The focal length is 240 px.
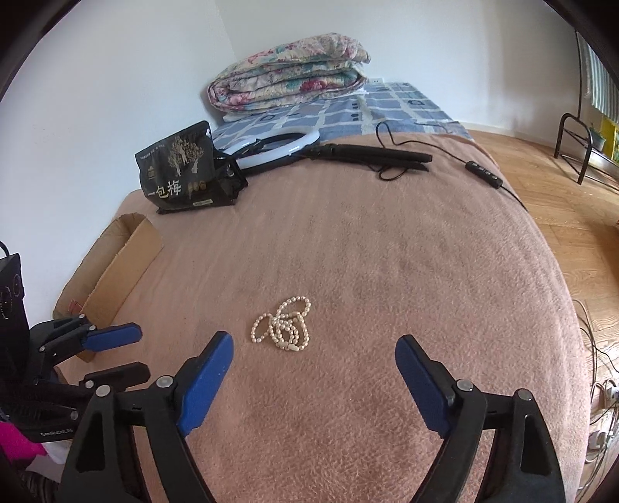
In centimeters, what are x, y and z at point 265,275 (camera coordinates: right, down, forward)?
(-4.9, 0.7, 25.4)

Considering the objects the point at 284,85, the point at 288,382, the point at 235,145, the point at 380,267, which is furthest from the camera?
the point at 284,85

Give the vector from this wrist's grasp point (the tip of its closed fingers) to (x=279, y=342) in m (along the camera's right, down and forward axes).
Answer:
(-0.028, 0.026, 0.066)

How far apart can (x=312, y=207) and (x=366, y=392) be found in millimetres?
240

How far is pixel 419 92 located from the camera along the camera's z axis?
2.528 ft

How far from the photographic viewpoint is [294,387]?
0.172 meters

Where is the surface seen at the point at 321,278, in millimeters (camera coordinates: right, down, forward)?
(10, 10, 234)

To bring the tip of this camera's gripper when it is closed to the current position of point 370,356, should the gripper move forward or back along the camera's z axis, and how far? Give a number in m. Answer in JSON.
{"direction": "forward", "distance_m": 0.045}

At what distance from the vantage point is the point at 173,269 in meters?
0.304

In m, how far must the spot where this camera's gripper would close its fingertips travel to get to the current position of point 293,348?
0.069

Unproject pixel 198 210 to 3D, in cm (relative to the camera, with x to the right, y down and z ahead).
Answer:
(-20.8, -10.9, 39.9)

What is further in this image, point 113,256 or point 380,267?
point 113,256

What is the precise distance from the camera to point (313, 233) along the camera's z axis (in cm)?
28.0

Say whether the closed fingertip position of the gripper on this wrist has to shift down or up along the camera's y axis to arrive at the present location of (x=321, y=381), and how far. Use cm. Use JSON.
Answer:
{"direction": "down", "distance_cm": 5.1}

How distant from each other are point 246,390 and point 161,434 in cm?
14.6

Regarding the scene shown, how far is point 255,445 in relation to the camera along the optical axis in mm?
146

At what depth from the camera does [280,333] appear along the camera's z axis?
0.666ft

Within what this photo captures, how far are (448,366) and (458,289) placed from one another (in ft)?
0.243

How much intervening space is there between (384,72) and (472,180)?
1.278m

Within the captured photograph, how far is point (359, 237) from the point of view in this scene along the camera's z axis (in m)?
0.259

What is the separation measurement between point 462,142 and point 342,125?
0.318 meters

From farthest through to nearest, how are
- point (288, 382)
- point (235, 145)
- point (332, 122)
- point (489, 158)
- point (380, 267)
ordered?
point (332, 122) > point (235, 145) > point (489, 158) > point (380, 267) > point (288, 382)

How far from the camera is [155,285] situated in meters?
0.292

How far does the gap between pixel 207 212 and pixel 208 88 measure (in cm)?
89.8

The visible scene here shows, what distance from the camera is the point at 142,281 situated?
0.307 m

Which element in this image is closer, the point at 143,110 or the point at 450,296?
the point at 450,296

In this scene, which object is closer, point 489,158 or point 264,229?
point 264,229
